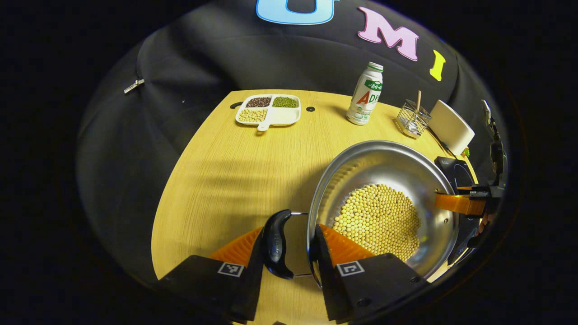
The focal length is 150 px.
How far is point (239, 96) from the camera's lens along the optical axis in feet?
1.42

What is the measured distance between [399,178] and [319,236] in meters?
0.21

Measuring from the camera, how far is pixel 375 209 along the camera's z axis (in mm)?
199

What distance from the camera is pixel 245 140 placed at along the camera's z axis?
290mm

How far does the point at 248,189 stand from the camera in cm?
21.9

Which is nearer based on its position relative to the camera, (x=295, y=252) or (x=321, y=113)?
(x=295, y=252)

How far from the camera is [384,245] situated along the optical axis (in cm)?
15.5

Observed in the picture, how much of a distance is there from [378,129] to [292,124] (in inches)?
9.74

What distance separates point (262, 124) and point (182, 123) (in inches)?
18.94

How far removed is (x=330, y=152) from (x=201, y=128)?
0.32 m

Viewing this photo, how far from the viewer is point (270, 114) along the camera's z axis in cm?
32.7

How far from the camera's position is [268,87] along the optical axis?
0.49 m

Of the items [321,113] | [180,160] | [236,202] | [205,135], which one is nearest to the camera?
[236,202]

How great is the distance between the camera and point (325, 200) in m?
0.17

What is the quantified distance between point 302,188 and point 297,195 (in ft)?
0.05

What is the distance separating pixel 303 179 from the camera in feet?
0.78

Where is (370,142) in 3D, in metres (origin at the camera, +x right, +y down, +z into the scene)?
(0.119, -0.039, 0.188)

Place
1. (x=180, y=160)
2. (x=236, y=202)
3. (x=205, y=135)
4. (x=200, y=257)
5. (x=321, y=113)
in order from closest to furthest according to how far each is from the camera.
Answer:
(x=200, y=257) → (x=236, y=202) → (x=180, y=160) → (x=205, y=135) → (x=321, y=113)

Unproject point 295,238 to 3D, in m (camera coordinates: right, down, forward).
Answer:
(0.008, 0.114, 0.177)

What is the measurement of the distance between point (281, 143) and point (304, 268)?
25.5 centimetres

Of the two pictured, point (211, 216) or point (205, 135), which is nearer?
point (211, 216)

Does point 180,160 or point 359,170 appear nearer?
point 359,170

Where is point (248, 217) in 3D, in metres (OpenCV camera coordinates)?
(-0.059, 0.084, 0.190)
